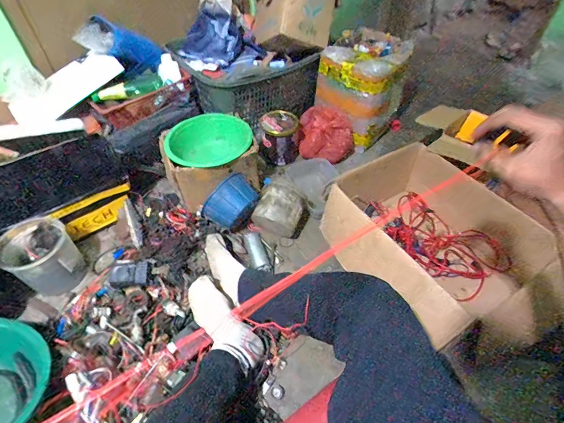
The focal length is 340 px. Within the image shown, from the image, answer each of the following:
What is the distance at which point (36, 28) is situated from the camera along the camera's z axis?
1051 millimetres

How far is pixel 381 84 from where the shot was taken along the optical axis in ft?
3.73

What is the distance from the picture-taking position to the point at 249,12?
1468mm

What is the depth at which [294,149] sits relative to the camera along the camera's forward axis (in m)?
1.29

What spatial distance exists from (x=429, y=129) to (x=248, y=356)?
94.9 centimetres

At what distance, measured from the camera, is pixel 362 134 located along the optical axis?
4.335 ft

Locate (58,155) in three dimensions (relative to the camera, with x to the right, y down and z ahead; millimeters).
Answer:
(-641, -162, 969)

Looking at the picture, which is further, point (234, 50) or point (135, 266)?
point (234, 50)

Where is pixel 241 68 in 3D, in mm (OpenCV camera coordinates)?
(-145, -507, 1192)

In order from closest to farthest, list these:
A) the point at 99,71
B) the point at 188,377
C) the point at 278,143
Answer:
the point at 188,377
the point at 99,71
the point at 278,143

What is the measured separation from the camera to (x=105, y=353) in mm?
807

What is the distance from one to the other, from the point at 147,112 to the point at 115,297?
0.60 metres

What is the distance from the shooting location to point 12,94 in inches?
40.20

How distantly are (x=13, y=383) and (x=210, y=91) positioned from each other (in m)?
1.01

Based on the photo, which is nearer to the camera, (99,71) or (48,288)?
(48,288)

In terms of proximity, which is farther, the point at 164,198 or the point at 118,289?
the point at 164,198

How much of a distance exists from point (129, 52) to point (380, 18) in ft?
2.83

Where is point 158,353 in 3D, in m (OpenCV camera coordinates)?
(-0.294, 0.338, 0.802)

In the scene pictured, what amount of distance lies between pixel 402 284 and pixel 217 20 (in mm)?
1161

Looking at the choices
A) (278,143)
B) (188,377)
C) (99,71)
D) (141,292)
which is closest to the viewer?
(188,377)

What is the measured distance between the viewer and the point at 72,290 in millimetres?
945

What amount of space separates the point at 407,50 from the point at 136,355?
1372mm

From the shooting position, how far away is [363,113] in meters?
1.28
